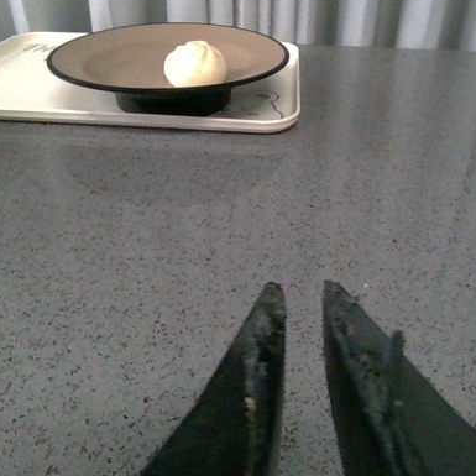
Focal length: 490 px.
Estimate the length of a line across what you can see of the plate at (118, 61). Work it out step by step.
Real span ≈ 19.8 cm
Edges: (50, 69), (281, 69)
Span in pixels = 281 − 50 = 231 px
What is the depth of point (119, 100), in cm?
48.7
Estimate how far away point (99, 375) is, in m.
0.214
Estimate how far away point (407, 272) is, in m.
0.278
